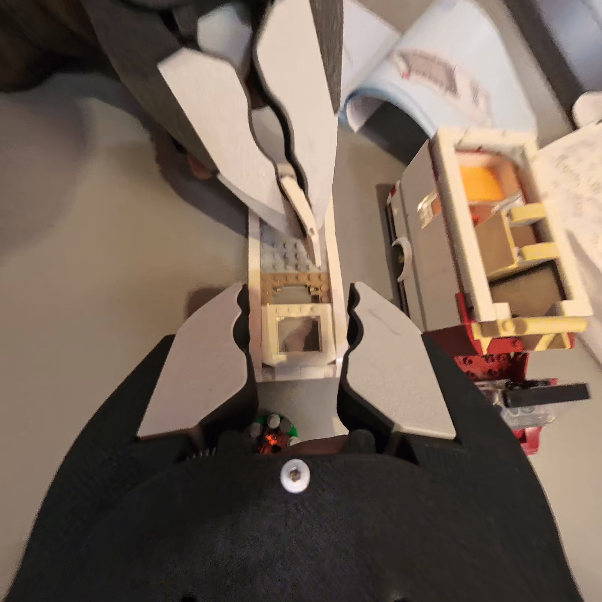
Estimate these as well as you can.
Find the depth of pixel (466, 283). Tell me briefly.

Roughly 129 mm.

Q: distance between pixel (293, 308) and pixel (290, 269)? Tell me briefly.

Close to 30 mm.

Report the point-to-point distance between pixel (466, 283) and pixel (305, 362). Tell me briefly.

About 100 mm, straight-line.

